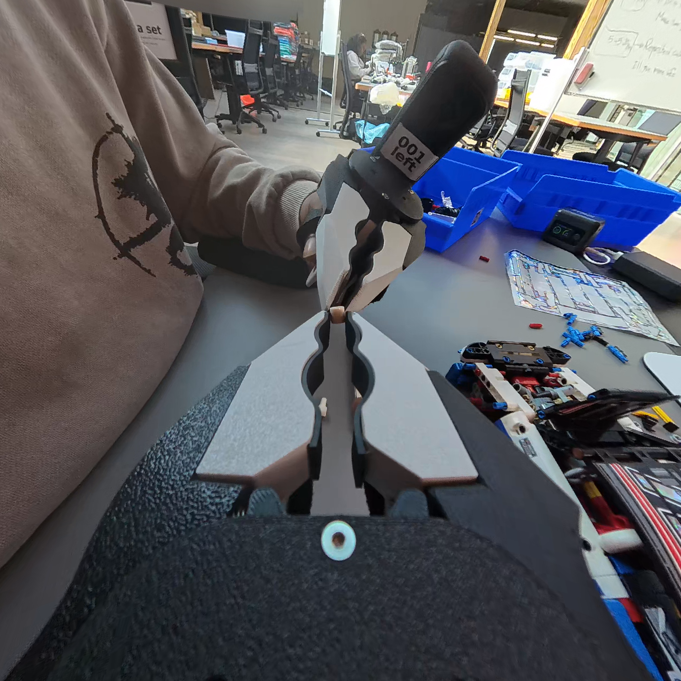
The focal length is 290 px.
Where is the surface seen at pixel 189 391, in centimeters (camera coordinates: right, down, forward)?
(-12.3, 4.1, 23.4)

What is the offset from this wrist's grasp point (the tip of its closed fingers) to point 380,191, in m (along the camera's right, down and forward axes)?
(0.030, -0.096, 0.059)

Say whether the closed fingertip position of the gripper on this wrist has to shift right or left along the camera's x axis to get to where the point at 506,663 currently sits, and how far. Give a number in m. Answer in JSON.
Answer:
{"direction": "right", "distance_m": 0.022}

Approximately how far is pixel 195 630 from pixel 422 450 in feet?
0.17

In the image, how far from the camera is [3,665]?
0.409 feet

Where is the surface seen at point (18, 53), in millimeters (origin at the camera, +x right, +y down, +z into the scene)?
(-179, -160, 159)

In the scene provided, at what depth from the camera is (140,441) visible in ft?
0.66

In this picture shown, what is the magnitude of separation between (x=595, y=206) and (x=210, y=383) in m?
0.73

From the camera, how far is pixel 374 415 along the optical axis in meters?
0.08

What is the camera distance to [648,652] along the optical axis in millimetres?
120

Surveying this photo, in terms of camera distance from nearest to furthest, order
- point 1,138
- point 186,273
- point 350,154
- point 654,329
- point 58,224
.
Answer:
point 1,138
point 58,224
point 350,154
point 186,273
point 654,329

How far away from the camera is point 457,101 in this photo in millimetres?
182

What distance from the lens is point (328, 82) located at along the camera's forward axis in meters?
4.82

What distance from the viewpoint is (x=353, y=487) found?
195 millimetres

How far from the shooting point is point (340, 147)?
12.198 feet

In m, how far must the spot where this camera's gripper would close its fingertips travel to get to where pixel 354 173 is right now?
0.12

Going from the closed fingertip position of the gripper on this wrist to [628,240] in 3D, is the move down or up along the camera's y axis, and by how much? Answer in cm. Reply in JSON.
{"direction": "up", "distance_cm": 19.3}

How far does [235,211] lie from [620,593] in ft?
1.36

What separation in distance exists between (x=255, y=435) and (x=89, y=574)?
0.117 feet

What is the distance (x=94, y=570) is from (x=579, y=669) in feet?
0.24

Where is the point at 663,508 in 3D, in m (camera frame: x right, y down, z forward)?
(0.156, 0.081, 0.138)

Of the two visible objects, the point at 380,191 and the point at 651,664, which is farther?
the point at 380,191

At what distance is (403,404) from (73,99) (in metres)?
0.29

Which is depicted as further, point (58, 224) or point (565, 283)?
point (565, 283)

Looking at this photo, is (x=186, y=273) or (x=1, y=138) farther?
(x=186, y=273)

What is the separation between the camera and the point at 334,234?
170mm

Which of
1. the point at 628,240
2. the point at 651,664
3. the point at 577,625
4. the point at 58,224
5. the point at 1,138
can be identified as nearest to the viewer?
the point at 577,625
